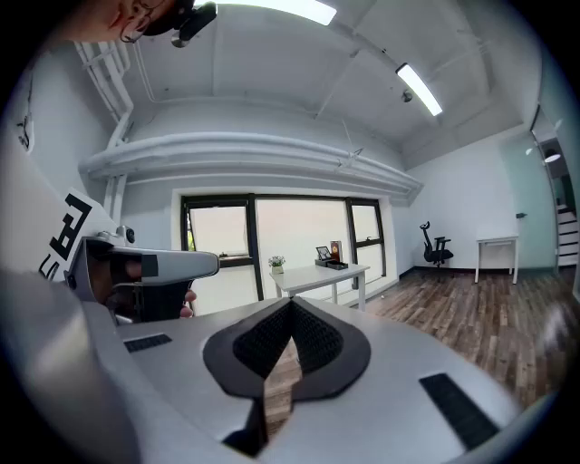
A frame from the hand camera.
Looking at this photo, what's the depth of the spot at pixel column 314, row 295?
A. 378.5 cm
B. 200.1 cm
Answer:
B
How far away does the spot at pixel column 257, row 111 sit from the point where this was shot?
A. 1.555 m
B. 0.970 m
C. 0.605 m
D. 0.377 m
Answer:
A
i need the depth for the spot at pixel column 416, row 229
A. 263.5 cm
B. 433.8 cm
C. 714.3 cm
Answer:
A
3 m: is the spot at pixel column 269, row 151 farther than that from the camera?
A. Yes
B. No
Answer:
B
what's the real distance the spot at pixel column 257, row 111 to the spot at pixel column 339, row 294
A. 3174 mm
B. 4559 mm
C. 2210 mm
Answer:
A
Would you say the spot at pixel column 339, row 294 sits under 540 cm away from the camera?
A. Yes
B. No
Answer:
A
